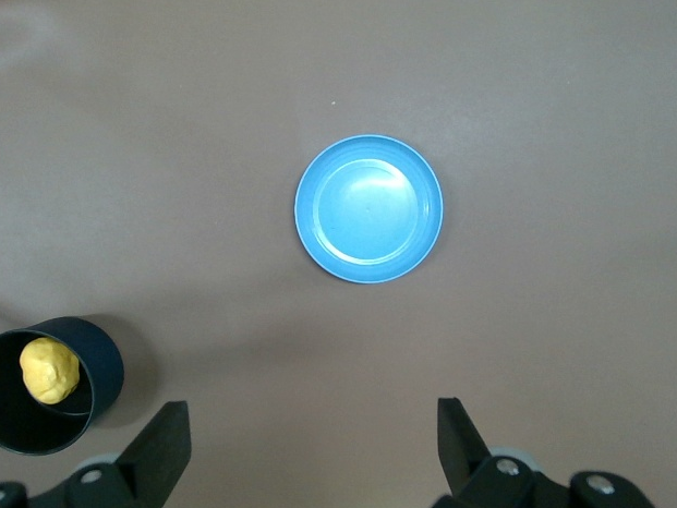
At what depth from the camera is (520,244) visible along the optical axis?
1.914ft

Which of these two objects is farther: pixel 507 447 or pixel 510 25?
pixel 507 447

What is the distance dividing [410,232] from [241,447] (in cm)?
40.8

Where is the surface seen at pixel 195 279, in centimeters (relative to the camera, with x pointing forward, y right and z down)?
(60.5, -20.4, 3.7)

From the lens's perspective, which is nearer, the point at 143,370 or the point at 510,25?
the point at 510,25

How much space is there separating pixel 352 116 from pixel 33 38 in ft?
1.471

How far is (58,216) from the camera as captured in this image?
1.970ft

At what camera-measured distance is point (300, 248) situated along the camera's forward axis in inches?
23.40

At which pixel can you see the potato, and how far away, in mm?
[49,370], 575 mm

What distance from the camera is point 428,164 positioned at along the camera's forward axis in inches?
21.97

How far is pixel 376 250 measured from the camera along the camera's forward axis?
1.914 ft

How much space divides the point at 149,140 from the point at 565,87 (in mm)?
569

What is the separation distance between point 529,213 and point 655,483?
0.448 metres

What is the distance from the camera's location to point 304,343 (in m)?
0.612

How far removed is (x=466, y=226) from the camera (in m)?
0.583

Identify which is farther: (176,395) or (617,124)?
(176,395)

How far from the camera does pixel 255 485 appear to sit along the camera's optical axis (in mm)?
644

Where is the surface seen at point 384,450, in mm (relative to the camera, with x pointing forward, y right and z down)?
(628, 69, 294)
